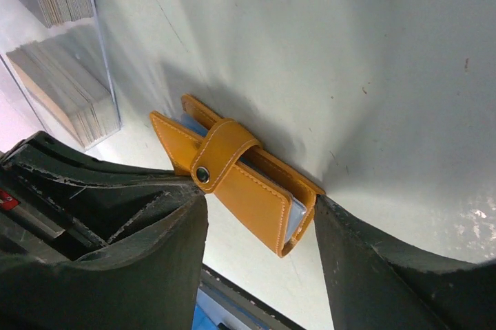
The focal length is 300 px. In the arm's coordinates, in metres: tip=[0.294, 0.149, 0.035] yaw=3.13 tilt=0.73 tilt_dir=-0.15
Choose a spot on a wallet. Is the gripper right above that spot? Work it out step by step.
Wallet: pixel (262, 189)
Where the gripper would land: (268, 193)
Offset right in the image ≈ -0.005 m
Offset up in the image ≈ 0.000 m
Image right, in the arm's axes = (cos(yaw), sin(yaw)) = (cos(3.13), sin(3.13)) = (-1.000, 0.012)
Image up, in the arm's axes = (-sin(yaw), cos(yaw)) = (-0.012, -1.000)
Move = offset right × image right + offset up × image up = -0.005 × (-1.000, 0.012) + 0.000 × (-0.012, -1.000) = (0.005, 0.000) m
Target = tip + move = (0.294, 0.149) + (0.005, 0.000) = (0.299, 0.149) m
Distance to move = √(0.005² + 0.000²) = 0.005 m
Lined up (within 0.02 m)? 0.005 < 0.02, so yes
